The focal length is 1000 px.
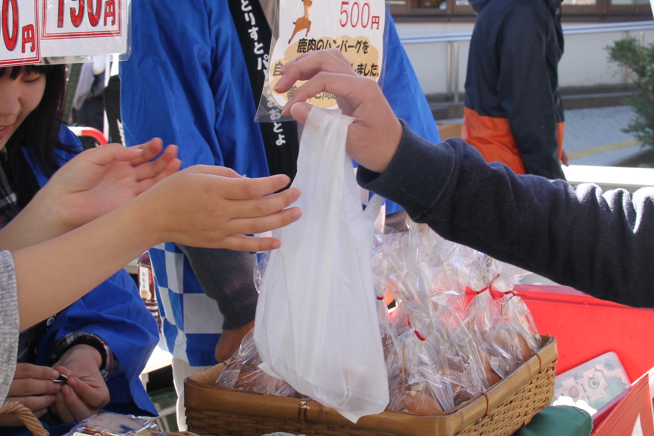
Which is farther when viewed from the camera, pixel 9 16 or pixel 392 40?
pixel 392 40

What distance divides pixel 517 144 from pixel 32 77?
8.06 feet

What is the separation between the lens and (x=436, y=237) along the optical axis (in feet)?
6.40

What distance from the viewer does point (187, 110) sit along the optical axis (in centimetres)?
205

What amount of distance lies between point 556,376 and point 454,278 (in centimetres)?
80

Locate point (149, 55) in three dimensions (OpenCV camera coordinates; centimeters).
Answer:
(-37, -34, 207)

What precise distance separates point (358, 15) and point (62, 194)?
0.85 meters

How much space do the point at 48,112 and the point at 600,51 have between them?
1446cm

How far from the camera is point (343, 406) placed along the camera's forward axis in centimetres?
156

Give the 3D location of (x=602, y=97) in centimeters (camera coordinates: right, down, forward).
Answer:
(415, -181, 1506)

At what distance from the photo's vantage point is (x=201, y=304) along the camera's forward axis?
86.4 inches

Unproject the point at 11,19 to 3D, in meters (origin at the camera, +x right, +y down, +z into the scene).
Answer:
(-0.48, -0.30, 1.51)

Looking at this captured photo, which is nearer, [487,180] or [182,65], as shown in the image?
[487,180]

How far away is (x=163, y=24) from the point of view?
6.90ft

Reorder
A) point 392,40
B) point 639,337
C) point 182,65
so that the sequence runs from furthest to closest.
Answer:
point 639,337 → point 392,40 → point 182,65

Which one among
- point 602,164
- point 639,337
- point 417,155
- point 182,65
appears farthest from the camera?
point 602,164

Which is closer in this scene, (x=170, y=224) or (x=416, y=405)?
(x=170, y=224)

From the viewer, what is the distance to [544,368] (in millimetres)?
1996

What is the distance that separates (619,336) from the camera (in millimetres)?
3127

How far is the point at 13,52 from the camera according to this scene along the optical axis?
1.52 m

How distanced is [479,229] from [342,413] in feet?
1.23

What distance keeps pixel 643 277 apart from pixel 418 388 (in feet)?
1.36

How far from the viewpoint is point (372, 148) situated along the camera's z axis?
5.29 ft
